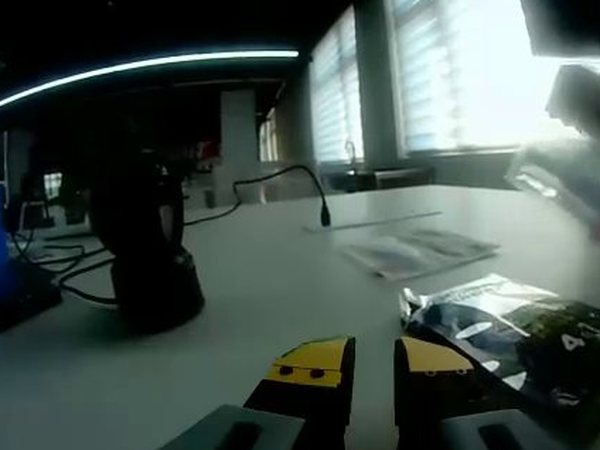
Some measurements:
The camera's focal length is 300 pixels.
the white table at <255, 306> → the black round fan at <150, 258> length - 12 cm
closer to camera (the black round fan at <150, 258> vs the white table at <255, 306>) - the black round fan
camera-to-dark printed packet at <554, 341> distance - 11 cm
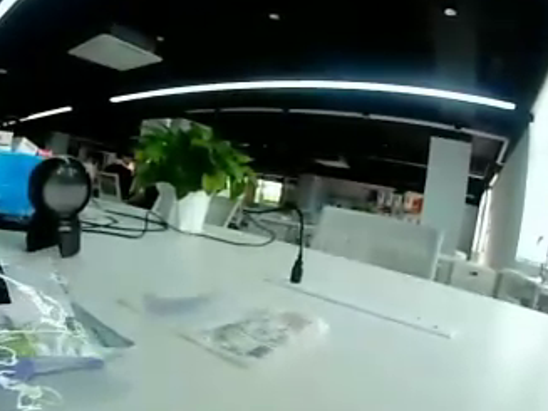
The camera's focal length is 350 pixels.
the spot at <217, 299> → the spot at <290, 252> length - 56 cm
closer to camera (the spot at <386, 135> vs the spot at <290, 252>) - the spot at <290, 252>
camera-to-spot at <118, 257> distance - 48 cm
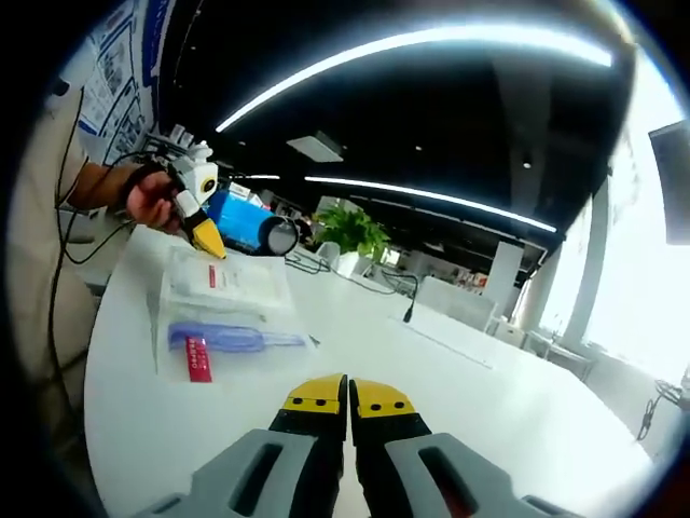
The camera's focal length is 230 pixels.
the smooth white table at <507, 410> → the green potted plant at <350, 232> length - 87 cm
closer to camera (the spot at <456, 381> vs the smooth white table at <507, 410>) - the smooth white table at <507, 410>
camera-to-spot at <247, 285> distance - 24 cm
